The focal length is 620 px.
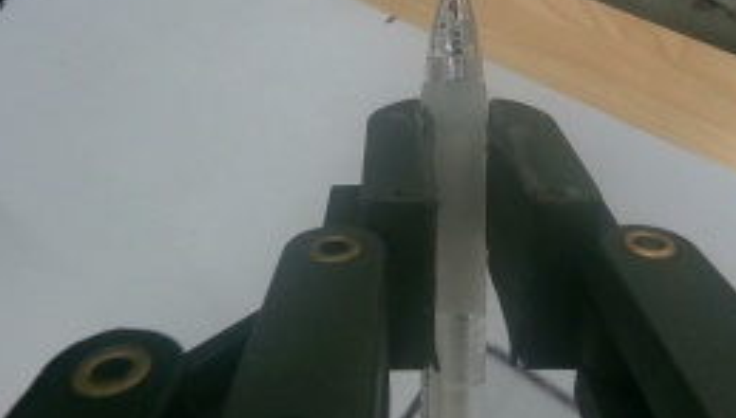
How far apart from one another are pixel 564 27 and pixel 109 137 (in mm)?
254

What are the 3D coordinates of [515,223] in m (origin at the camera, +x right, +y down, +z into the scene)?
(0.020, 0.002, 0.081)

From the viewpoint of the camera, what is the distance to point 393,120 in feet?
0.325

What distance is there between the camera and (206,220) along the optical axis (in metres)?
0.270

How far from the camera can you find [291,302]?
66mm

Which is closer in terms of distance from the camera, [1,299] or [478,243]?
[478,243]

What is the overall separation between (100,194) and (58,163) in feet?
0.104

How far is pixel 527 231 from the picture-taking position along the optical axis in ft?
0.253

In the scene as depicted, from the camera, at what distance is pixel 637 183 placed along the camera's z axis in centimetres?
26.0

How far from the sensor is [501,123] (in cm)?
9.6

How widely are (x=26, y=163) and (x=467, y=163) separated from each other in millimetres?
267

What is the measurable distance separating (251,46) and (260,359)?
0.294 meters

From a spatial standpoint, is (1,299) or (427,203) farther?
(1,299)

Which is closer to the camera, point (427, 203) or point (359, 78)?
point (427, 203)

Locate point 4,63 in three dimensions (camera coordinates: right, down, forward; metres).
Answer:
(-0.196, -0.079, 0.342)

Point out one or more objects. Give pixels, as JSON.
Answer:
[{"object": "clear pen", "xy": [456, 172]}]

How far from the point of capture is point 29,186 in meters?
0.290

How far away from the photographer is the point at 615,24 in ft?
1.144
